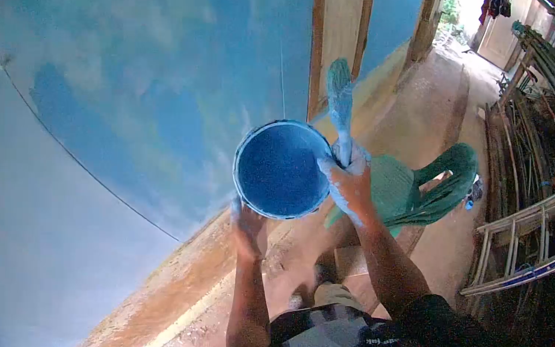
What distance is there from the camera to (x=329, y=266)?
1361 millimetres

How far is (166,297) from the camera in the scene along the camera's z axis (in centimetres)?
85.8

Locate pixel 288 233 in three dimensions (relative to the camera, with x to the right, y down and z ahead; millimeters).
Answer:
(75, 417, 1547)

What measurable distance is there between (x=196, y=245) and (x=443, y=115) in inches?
102.70

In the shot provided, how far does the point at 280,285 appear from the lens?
52.98 inches

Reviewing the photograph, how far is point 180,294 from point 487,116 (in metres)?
3.545

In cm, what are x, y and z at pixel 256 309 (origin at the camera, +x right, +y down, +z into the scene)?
(-4.4, 27.9, 40.6)

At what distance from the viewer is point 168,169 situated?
1.621ft

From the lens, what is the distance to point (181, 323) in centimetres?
117.6

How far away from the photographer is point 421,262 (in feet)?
4.701

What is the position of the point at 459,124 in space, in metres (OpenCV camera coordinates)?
(2.051, -0.533, 1.916)

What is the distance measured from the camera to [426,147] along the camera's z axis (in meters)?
1.648

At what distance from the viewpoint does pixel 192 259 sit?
848 millimetres

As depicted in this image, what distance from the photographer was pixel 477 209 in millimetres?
1354

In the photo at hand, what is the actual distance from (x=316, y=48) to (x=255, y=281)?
67.9cm
